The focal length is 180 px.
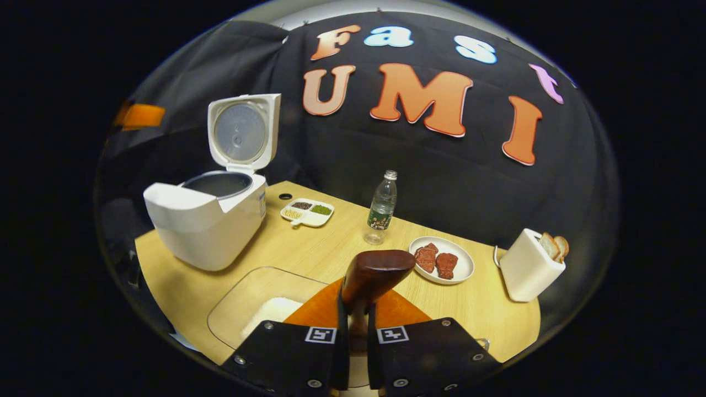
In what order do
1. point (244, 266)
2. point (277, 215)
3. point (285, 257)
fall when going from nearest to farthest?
1. point (244, 266)
2. point (285, 257)
3. point (277, 215)

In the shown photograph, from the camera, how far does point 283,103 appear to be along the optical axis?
0.70m

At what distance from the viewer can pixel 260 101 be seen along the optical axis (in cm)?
30.6

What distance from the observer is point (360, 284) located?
77 mm

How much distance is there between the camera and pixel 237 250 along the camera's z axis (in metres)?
0.30

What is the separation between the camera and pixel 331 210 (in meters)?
0.63

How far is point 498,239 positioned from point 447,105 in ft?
2.05

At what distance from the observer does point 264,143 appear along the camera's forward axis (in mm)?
373

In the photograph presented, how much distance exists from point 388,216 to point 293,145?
649mm

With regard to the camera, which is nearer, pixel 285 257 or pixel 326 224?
pixel 285 257

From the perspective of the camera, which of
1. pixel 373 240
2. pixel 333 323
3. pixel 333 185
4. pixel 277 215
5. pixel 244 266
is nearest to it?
pixel 333 323

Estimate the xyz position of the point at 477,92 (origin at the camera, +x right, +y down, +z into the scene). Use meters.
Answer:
(0.440, -0.444, 0.388)

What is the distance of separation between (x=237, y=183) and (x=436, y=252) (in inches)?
23.11

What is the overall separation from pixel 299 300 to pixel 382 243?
299mm

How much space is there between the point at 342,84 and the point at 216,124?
0.53m

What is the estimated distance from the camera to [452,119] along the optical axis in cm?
48.5

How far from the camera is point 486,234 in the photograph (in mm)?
554

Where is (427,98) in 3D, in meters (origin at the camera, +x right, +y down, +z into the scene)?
(0.260, -0.419, 0.492)

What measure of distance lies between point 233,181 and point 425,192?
64.1 centimetres

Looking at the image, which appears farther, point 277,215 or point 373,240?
point 277,215

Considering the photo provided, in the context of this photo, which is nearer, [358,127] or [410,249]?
[410,249]

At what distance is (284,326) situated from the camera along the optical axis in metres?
0.06

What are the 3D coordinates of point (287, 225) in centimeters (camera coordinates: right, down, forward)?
(-21.0, 8.2, 51.7)
